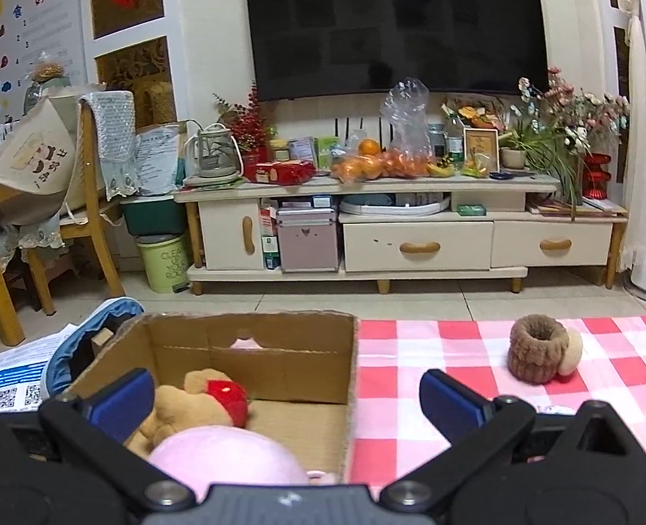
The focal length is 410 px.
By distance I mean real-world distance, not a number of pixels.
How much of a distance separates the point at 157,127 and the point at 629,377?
1669 millimetres

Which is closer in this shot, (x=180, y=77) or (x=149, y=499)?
(x=149, y=499)

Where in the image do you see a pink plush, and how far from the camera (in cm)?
[226,455], 19.6 cm

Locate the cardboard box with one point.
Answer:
(349, 386)

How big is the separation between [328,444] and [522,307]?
1.15 m

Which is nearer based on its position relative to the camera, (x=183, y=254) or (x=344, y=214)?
(x=344, y=214)

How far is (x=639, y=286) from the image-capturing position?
119.3cm

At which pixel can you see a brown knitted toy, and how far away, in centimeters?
(541, 348), 34.1 centimeters

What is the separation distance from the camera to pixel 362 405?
35.5 centimetres

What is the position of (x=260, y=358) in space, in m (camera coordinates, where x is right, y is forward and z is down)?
(-0.054, 0.346, 0.083)

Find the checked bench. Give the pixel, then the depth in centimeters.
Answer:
[621, 386], 32.5 centimeters

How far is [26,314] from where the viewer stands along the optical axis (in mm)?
1407

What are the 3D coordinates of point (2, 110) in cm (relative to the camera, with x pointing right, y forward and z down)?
(-168.6, 157.2, -84.0)

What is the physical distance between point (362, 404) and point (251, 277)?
1097 mm

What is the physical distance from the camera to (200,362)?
351 millimetres

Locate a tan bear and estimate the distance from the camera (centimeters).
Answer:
(187, 400), 27.0 centimeters

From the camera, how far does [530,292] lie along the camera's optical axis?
52.34 inches

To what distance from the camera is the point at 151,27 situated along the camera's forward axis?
4.470 ft

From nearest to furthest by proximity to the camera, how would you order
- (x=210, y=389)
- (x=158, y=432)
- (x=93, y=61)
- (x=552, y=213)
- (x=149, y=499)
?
(x=149, y=499)
(x=158, y=432)
(x=210, y=389)
(x=552, y=213)
(x=93, y=61)

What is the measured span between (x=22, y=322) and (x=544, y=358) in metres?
1.76

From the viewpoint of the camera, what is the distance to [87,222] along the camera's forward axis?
4.196 ft

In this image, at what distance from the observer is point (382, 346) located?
442mm
